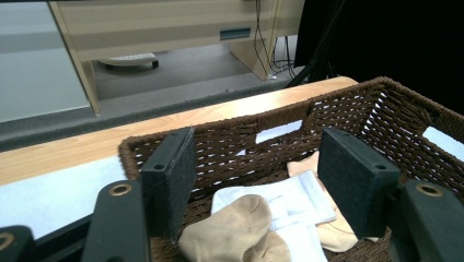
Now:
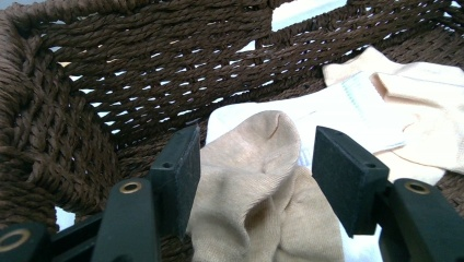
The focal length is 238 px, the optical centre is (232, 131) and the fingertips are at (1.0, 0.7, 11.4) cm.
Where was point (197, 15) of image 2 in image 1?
[215, 138]
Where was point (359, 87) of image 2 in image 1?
[308, 180]
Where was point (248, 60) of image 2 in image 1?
[241, 160]
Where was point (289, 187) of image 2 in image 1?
[265, 243]
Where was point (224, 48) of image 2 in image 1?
[227, 154]
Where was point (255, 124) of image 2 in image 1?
[244, 203]
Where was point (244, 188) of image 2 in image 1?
[241, 240]
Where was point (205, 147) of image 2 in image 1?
[211, 216]
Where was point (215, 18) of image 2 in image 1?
[224, 139]
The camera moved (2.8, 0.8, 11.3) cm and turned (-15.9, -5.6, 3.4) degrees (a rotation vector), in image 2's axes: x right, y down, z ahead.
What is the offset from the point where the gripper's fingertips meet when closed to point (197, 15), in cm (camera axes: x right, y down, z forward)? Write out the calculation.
Match in image 1: (215, 138)
Lens distortion: small
With the camera's turn undone = (215, 138) rotated by (15.9, 5.6, -3.4) degrees = (237, 71)
Shift in y = 71 - 15 = 56 px
Pixels from centre = 71 - 131 = -60 px
Depth = (focal length * move down - pixels from centre * move ahead) / shift = (238 * 0.8 - (-60) * 11.3) / 56 = (190.4 - (-678)) / 56 = 868.4 / 56 = 15.5 cm
Right of the camera = (x - centre x) * depth / focal length = (197 - 232) * 15.5 / 238 = -2.3 cm
Down from the camera = (y - centre y) * depth / focal length = (15 - 131) * 15.5 / 238 = -7.6 cm
Offset = (right, down, depth) - fingertips = (-2.3, -7.6, 15.5) - (1.0, 0.7, 11.4) = (-3.3, -8.3, 4.1) cm
Would closing now pinch that exact spot? no
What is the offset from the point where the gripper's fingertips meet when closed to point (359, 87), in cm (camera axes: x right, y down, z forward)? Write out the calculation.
Match in image 1: (308, 180)
Lens distortion: small
With the camera's turn undone = (308, 180) rotated by (15.9, 5.6, -3.4) degrees = (334, 108)
Shift in x = 334 - 359 = -25 px
Pixels from centre = 334 - 232 = 102 px
Depth = (focal length * move right - pixels from centre * move ahead) / shift = (238 * 2.8 - 102 * 11.3) / (-25) = (666.4 - 1152.6) / (-25) = -486.2 / (-25) = 19.4 cm
Right of the camera = (x - centre x) * depth / focal length = (359 - 232) * 19.4 / 238 = 10.4 cm
Down from the camera = (y - centre y) * depth / focal length = (87 - 131) * 19.4 / 238 = -3.6 cm
Offset = (right, down, depth) - fingertips = (10.4, -3.6, 19.4) - (1.0, 0.7, 11.4) = (9.4, -4.3, 8.0) cm
Would closing now pinch that exact spot? no
